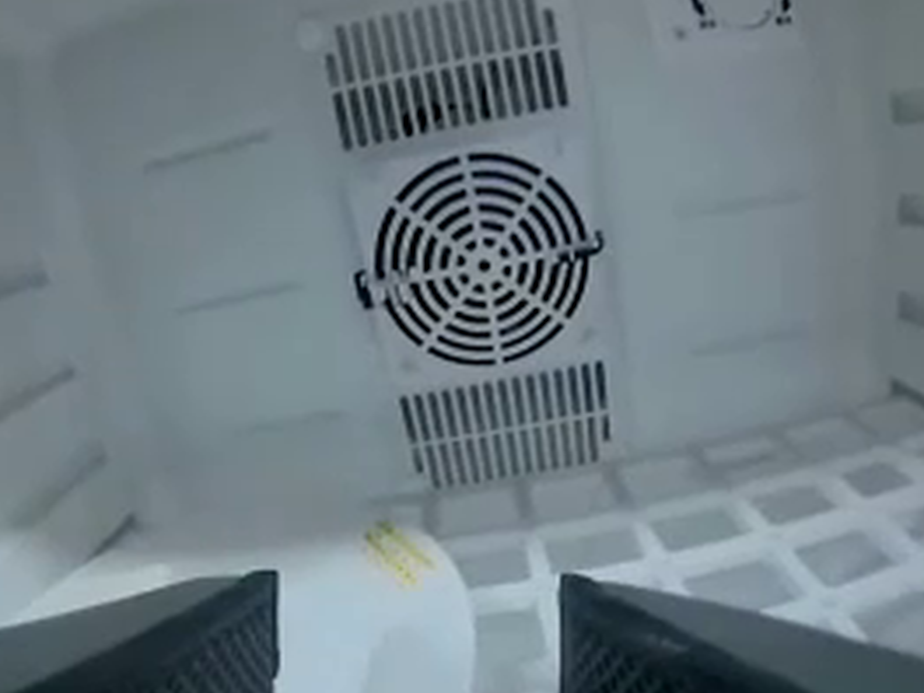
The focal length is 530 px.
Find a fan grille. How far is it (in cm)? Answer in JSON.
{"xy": [481, 246], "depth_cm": 19.4}
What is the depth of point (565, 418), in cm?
21.5
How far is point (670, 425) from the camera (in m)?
0.213
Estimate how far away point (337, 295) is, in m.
0.208
